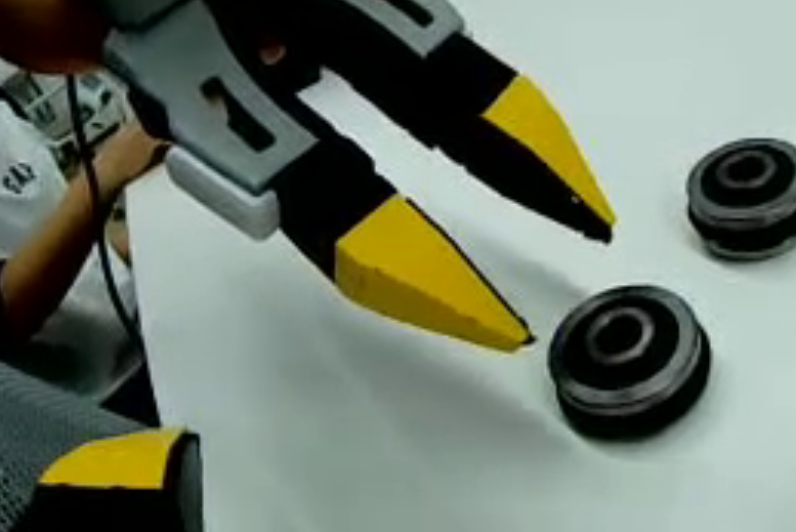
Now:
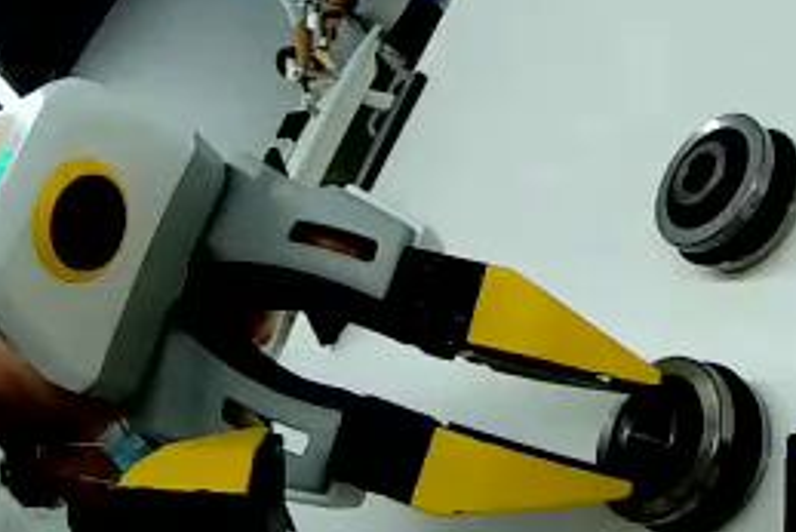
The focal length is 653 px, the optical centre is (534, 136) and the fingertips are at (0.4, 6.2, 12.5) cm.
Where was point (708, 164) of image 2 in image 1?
[757, 167]
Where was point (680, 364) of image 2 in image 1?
[676, 303]
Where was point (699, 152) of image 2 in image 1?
[754, 154]
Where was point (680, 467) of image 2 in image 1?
[626, 377]
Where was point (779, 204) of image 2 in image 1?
[789, 229]
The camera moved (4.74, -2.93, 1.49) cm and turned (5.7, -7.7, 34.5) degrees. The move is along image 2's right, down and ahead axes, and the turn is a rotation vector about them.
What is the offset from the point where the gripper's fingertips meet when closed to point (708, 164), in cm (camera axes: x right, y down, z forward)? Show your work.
Match in image 1: (757, 167)
Lens distortion: small
Without the rotation = (757, 167) rotated by (-5.7, 7.7, -34.5) degrees = (851, 66)
Disparity in x = 851 - 708 = 143 px
Pixels from centre = 851 - 534 = 317 px
Depth = (focal length * move right - pixels from centre * move ahead) / disparity = (653 * 4.74 - 317 * 1.49) / 143 = (3095.22 - 472.33) / 143 = 2622.89 / 143 = 18.3 cm
Right of the camera = (x - centre x) * depth / focal length = (708 - 534) * 18.3 / 653 = 4.9 cm
Down from the camera = (y - centre y) * depth / focal length = (164 - 136) * 18.3 / 653 = 0.8 cm
Offset = (right, down, depth) - fingertips = (4.9, 0.8, 18.3) - (0.4, 6.2, 12.5) = (4.5, -5.4, 5.8) cm
If I closed now, would that point be between the fingertips? no
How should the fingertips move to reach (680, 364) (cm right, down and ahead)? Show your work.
Match in image 1: (676, 303)
Lens distortion: large, but it has little effect on this depth
Without the rotation = (676, 303) rotated by (-5.7, 7.7, -34.5) degrees = (867, 234)
Disparity in x = 867 - 680 = 187 px
Pixels from centre = 867 - 534 = 333 px
Depth = (focal length * move right - pixels from centre * move ahead) / disparity = (653 * 4.74 - 333 * 1.49) / 187 = (3095.22 - 496.17) / 187 = 2599.05 / 187 = 13.9 cm
Right of the camera ≈ 3.3 cm
Down from the camera ≈ 5.2 cm
Offset = (right, down, depth) - fingertips = (3.3, 5.2, 13.9) - (0.4, 6.2, 12.5) = (2.9, -1.0, 1.4) cm
If I closed now, would that point be between the fingertips? maybe
